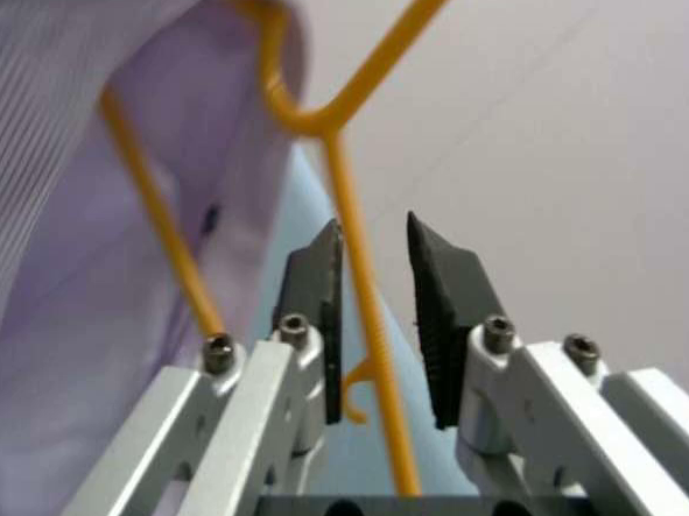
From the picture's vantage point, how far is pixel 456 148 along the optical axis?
2.211ft

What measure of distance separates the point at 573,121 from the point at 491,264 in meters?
0.236

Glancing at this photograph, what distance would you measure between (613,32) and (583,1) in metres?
0.069

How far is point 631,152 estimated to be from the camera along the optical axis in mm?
599

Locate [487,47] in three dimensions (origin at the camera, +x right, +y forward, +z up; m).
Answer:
(0.269, 0.707, 0.297)

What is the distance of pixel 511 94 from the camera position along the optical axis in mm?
673

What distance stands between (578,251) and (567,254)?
1.8 cm

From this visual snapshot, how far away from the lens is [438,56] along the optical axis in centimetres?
72.6

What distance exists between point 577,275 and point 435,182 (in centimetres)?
24.7

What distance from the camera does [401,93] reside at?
28.61 inches

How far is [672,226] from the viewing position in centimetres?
55.9

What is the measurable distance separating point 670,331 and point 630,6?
0.430 metres

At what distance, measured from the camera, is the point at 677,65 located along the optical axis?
2.008 feet

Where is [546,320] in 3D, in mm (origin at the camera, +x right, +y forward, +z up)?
(301, 564, -71)

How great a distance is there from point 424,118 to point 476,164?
11.7 cm

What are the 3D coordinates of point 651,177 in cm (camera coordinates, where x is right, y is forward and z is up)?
(47.5, 58.2, 9.3)

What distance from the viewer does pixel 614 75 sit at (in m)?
0.634

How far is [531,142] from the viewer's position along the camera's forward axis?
64.3 centimetres
